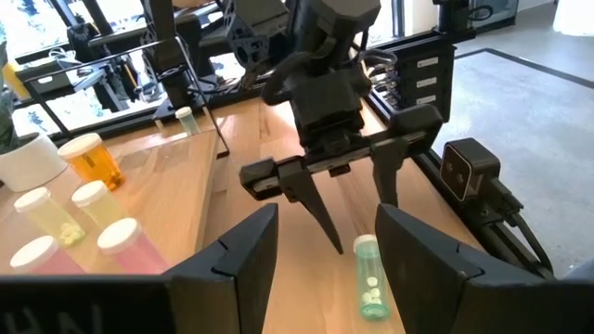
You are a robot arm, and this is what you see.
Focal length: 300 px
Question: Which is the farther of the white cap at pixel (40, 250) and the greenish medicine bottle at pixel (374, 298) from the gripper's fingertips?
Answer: the white cap

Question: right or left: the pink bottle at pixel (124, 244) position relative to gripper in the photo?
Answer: left

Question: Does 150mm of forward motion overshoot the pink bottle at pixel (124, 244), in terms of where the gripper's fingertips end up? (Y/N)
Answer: Y

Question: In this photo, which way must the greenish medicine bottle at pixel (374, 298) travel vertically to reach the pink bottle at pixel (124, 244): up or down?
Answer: up

